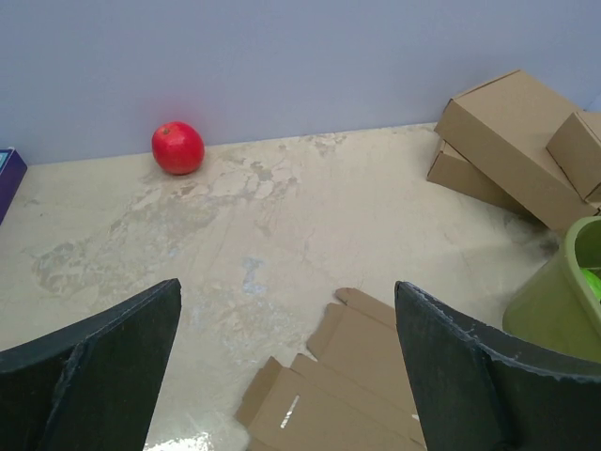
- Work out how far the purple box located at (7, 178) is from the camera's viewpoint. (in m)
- 0.524 m
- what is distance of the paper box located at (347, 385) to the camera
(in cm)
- 42.8 cm
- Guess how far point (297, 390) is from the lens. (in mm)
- 420 mm
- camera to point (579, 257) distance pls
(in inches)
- 17.8 in
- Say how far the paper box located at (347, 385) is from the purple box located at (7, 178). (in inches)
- 21.8 in
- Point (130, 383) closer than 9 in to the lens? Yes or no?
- yes
